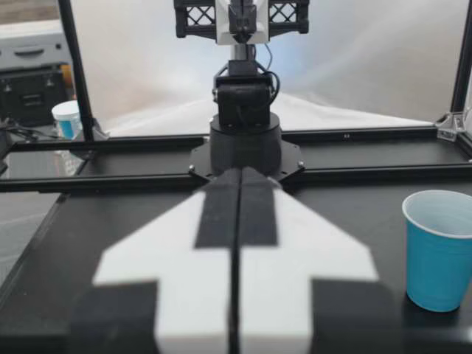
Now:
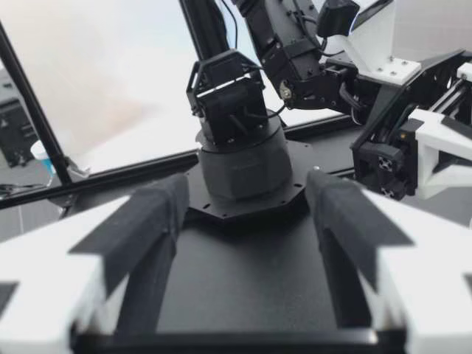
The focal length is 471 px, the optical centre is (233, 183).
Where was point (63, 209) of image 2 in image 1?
[82, 161]
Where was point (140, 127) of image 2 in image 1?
[160, 107]
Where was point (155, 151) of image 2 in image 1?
[168, 129]
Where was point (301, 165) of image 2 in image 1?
[288, 159]
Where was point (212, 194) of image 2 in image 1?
[212, 166]
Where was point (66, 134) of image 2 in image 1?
[98, 99]
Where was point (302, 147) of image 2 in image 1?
[292, 147]
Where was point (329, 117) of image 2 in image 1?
[317, 130]
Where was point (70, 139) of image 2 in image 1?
[100, 103]
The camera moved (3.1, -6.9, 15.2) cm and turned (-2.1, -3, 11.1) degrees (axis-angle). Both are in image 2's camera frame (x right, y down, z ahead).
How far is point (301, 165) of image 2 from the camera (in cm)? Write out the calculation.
Same point in image 1: (288, 159)
Lens distortion: small
Without the rotation = (288, 159) rotated by (2.1, 3, -11.1) degrees = (306, 129)
Parallax in y = 129 - 165 = -36 px
Pixels from centre = 129 - 183 = -54 px
Depth = (focal length * move down - pixels from centre * move ahead) / parallax = (471 * (-6.9) - (-54) * 15.2) / (-36) = (-3249.9 - (-820.8)) / (-36) = -2429.1 / (-36) = 67.5 cm
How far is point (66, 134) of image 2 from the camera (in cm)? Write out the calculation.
Same point in image 1: (98, 99)
Lens distortion: small
Without the rotation = (98, 99) rotated by (2.1, 3, -11.1) degrees = (108, 108)
Parallax in x = 108 - 66 = 42 px
Pixels from centre = 108 - 233 = -125 px
Depth = (focal length * move right - pixels from centre * move ahead) / parallax = (471 * 3.1 - (-125) * 15.2) / 42 = (1460.1 - (-1900)) / 42 = 3360.1 / 42 = 80.0 cm
